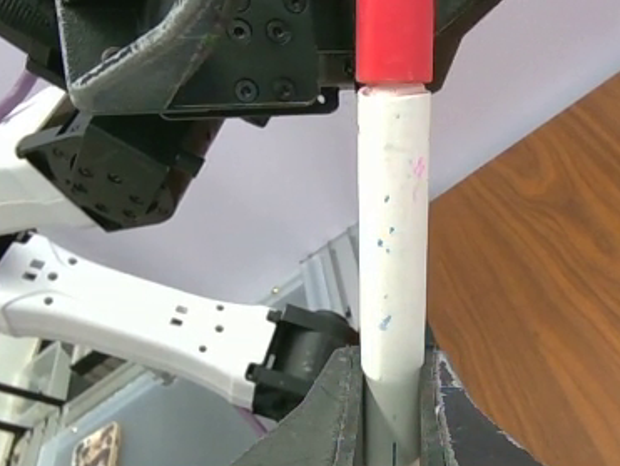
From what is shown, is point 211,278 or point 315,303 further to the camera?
point 211,278

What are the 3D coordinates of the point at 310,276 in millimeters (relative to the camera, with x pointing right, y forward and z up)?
(2, 780, -52)

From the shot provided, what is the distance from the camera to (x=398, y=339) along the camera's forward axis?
119 mm

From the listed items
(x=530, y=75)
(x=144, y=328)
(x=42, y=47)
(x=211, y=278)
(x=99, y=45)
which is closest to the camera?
(x=99, y=45)

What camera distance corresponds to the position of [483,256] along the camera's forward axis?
0.619 metres

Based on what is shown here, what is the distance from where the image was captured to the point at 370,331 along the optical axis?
0.396 ft

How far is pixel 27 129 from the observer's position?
1.098 feet

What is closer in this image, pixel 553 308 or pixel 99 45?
pixel 99 45

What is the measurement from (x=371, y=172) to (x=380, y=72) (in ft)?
0.054

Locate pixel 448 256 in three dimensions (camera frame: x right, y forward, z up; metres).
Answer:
(0.140, 0.653, -0.024)

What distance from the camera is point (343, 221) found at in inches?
30.79

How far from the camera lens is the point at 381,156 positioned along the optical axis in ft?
0.357

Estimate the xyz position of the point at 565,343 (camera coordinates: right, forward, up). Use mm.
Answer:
(202, 494, -87)

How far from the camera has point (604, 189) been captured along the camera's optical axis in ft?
1.874

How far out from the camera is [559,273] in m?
0.544

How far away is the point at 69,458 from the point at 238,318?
0.505 meters

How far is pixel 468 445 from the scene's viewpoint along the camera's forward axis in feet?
0.287

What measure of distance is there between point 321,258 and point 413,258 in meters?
0.677

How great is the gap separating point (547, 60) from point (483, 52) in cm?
7.3

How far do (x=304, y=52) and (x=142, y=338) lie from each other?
13.07 inches

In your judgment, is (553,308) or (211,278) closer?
(553,308)

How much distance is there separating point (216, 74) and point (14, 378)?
316.5 centimetres

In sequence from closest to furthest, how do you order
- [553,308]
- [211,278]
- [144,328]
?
[144,328] < [553,308] < [211,278]
